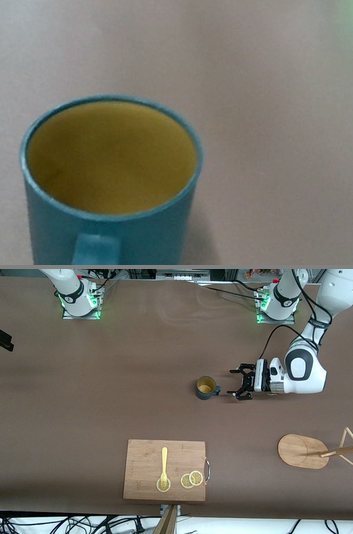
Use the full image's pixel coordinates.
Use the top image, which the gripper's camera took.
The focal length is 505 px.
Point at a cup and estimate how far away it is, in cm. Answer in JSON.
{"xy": [111, 221], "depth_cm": 19.6}
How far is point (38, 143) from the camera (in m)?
0.24
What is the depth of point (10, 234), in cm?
29.8
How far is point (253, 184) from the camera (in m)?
0.36
